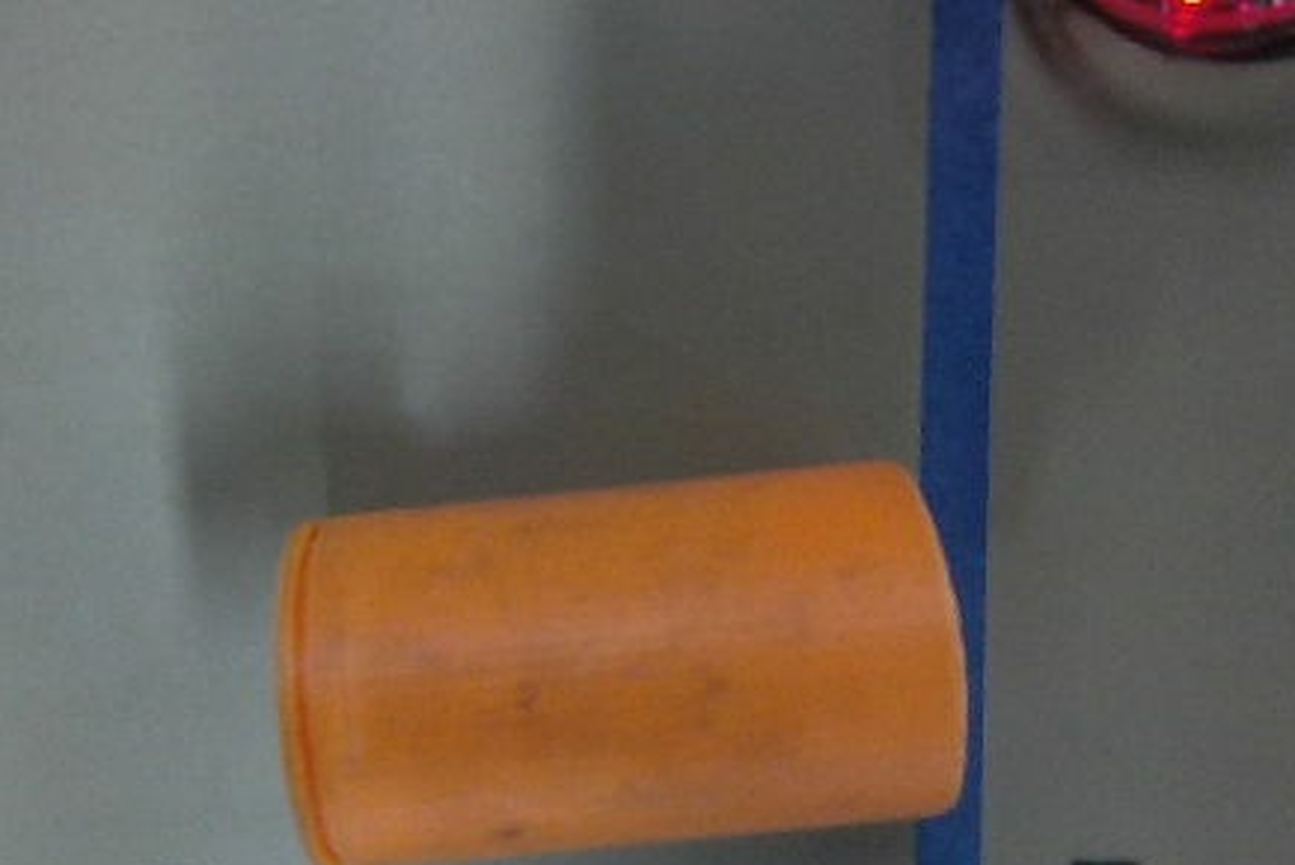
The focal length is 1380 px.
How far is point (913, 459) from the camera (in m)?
0.199
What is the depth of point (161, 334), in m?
0.196
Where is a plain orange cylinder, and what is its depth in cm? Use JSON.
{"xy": [717, 655], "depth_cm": 16.0}
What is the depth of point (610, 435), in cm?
19.8
